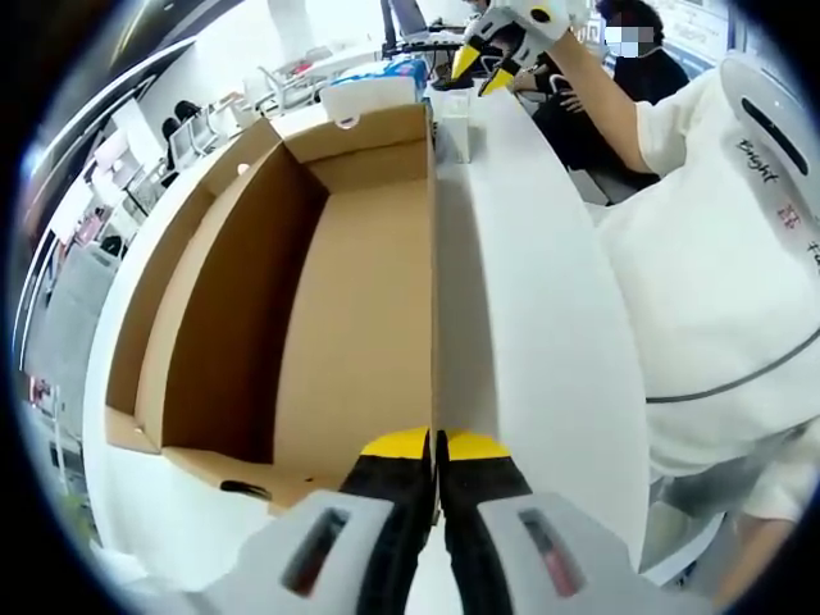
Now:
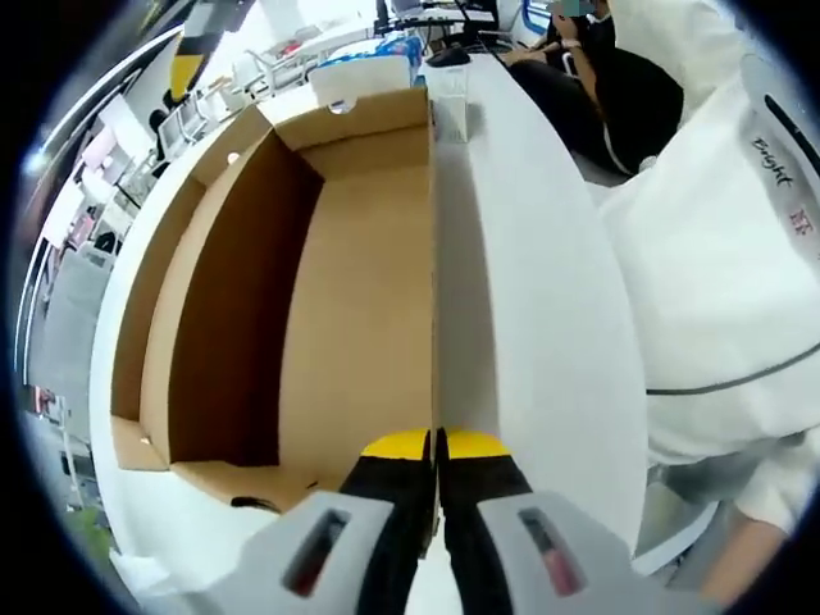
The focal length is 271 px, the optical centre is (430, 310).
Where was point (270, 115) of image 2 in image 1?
[280, 129]
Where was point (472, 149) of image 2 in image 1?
[473, 169]
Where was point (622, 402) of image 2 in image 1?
[620, 409]
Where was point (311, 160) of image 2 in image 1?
[318, 173]
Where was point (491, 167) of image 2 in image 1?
[492, 186]
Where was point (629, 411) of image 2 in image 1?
[628, 418]
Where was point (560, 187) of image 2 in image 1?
[557, 205]
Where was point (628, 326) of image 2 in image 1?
[624, 335]
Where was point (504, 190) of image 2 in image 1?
[504, 208]
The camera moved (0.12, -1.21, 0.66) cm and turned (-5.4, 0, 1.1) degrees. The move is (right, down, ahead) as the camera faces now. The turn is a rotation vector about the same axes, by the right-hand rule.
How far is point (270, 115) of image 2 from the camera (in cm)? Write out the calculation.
Match in image 1: (280, 129)
Lens distortion: too large to triangulate
Depth by eye ≈ 40.5 cm
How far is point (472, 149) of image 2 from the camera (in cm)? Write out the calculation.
Match in image 1: (473, 169)
Lens distortion: too large to triangulate
Depth by eye ≈ 25.8 cm
